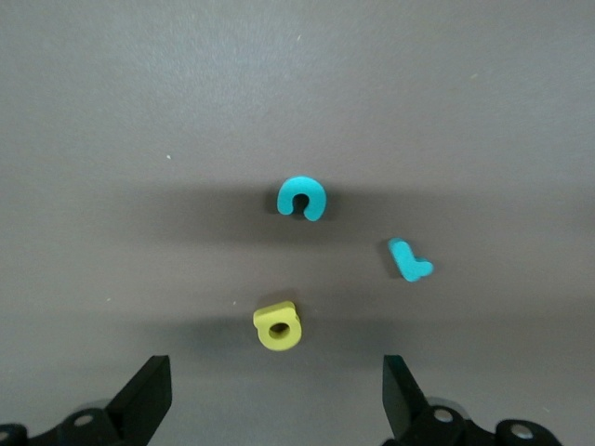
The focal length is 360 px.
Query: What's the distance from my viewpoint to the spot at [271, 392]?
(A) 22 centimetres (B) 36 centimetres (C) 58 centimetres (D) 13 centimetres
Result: A
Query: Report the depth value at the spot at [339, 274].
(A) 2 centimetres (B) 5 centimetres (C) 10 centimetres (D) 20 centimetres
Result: D
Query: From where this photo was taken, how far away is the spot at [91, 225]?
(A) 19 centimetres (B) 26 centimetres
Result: A
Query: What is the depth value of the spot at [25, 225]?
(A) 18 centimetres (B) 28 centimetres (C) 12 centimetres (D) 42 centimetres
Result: A
